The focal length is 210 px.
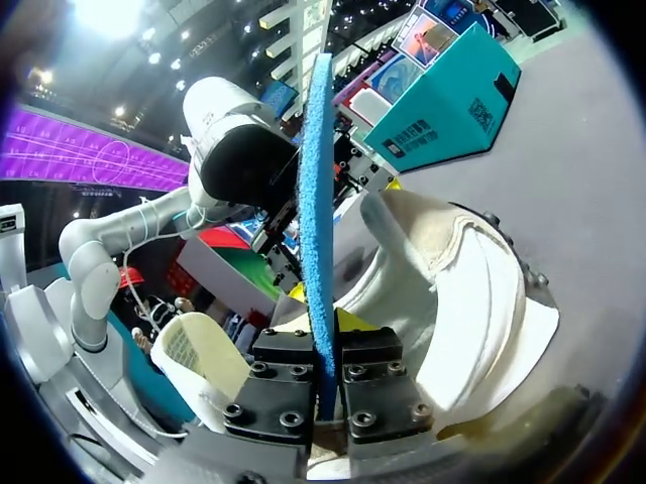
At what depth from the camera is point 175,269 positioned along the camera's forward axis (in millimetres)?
4684

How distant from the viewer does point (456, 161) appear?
11.97 inches

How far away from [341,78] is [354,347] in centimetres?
945.3

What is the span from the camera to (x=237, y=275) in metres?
4.566

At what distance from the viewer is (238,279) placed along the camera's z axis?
457.0 cm

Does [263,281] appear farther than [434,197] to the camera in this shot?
Yes

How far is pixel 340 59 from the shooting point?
6674 millimetres

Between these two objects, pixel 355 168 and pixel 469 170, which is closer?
pixel 355 168

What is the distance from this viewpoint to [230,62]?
430.1cm

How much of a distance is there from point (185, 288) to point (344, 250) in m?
5.864

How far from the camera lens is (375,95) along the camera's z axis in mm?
6722

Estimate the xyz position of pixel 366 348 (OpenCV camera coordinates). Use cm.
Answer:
(1.5, 4.4, 7.2)

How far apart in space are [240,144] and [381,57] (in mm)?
9520

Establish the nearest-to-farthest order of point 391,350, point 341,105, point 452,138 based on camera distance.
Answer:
point 391,350 → point 452,138 → point 341,105

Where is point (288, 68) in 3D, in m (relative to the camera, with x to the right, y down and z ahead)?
(-1.410, -5.851, 5.898)

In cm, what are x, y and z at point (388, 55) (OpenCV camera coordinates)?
(241.6, -707.1, 617.3)

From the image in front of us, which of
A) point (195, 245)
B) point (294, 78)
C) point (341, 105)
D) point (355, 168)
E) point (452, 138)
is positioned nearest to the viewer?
point (355, 168)

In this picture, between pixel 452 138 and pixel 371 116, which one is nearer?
pixel 452 138

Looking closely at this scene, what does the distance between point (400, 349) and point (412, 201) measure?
67mm

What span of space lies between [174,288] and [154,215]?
577.2cm

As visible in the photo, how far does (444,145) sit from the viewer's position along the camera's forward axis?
30.6 cm

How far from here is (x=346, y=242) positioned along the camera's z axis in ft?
1.910

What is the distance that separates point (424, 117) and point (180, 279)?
20.381 ft
